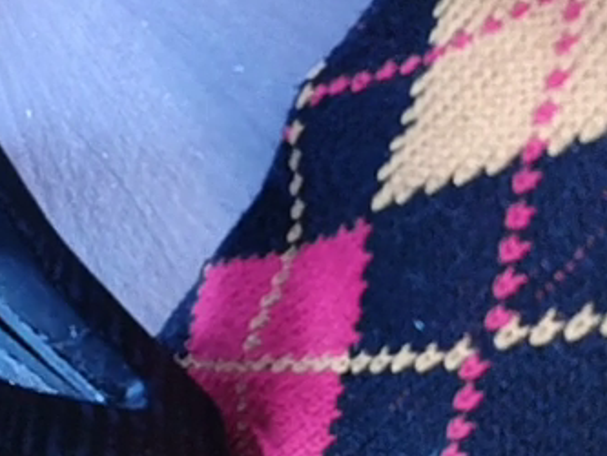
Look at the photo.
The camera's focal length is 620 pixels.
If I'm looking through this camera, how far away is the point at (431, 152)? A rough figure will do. 71 mm
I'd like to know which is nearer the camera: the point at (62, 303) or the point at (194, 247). the point at (62, 303)
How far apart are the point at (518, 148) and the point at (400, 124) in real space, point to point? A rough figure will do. 16 mm
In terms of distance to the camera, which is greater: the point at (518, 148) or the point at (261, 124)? the point at (261, 124)
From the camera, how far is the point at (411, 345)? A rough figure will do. 71 mm
